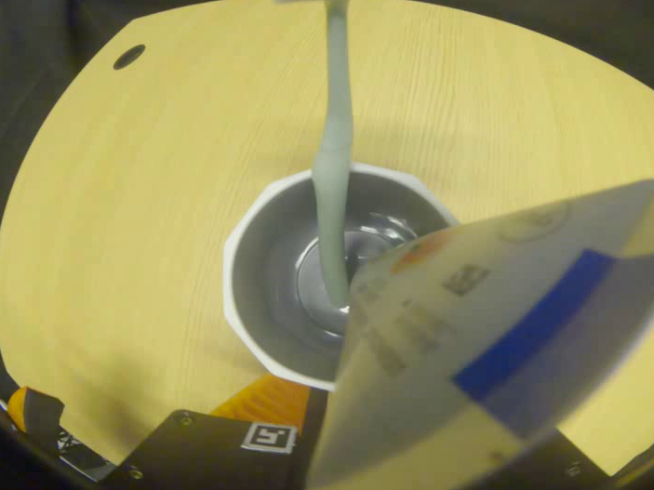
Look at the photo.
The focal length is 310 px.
Estimate how far from the lens point [267, 54] is.

Around 236 millimetres.

Estimate how far from the lens point [419, 123] is.

Around 207 millimetres.

Estimate how far from the lens point [535, 139] is.

Around 194 millimetres.

Estimate how far from the lens point [155, 287] is.

Around 206 millimetres.

Estimate how far from the lens point [133, 235] is.

Around 215 millimetres.

Estimate how far from the lens point [414, 4] is.

Around 242 millimetres.

How far is point [419, 123] to point [136, 232]?

Around 253 millimetres.

What depth does the camera see point [136, 232] at?

Around 215 millimetres.

